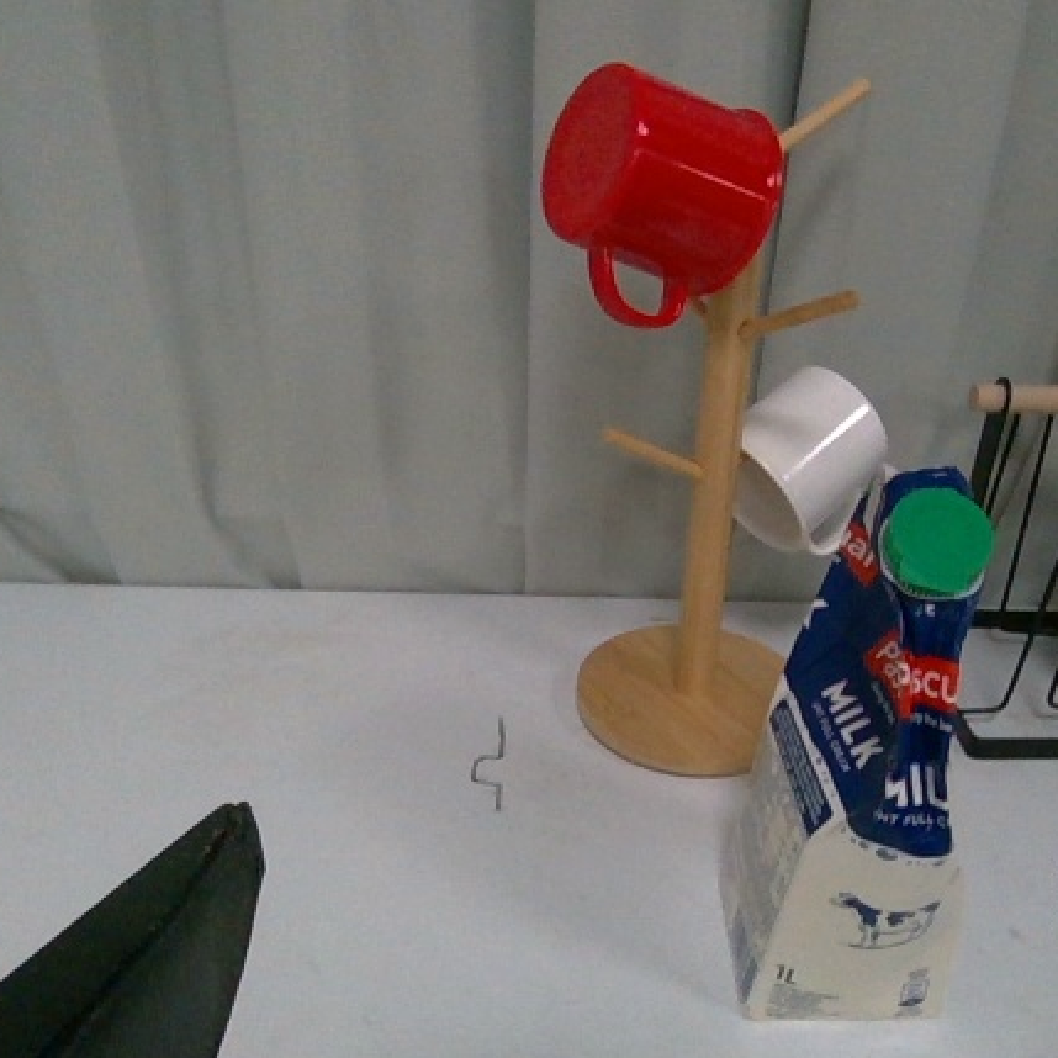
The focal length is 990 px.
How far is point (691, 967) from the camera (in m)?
0.396
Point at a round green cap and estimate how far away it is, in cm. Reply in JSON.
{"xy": [935, 531], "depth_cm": 28.2}
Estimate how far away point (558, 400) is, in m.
0.539
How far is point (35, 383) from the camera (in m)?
0.548
